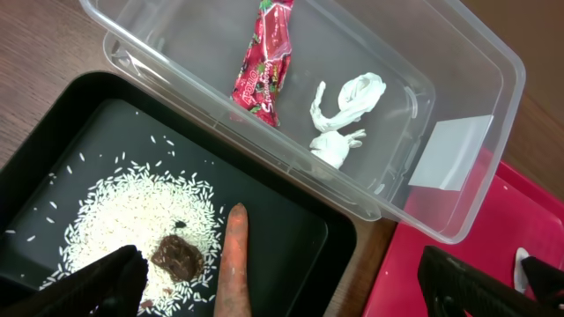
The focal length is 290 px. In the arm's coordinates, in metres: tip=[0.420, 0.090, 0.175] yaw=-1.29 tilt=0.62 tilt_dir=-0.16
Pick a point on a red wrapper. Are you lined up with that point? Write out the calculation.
Red wrapper: at (259, 82)
Where the gripper would land if lowered vertically: (225, 212)
Gap right in the picture ≈ 0.027 m
Gap up in the picture ≈ 0.122 m
Picture right, in the arm's axes = (cos(yaw), sin(yaw)) = (cos(-1.29), sin(-1.29)) = (0.277, -0.961)
Picture up, in the arm's axes = (-sin(yaw), cos(yaw)) = (0.961, 0.277)
Move = gap right × picture right + gap up × picture up = 0.027 × (0.277, -0.961) + 0.122 × (0.961, 0.277) = (0.125, 0.008) m
Goal = tip + move = (0.420, 0.090) + (0.125, 0.008) = (0.545, 0.098) m
Distance to move = √(0.125² + 0.008²) = 0.125 m
Lined up (within 0.02 m)? 0.125 ≥ 0.02, so no
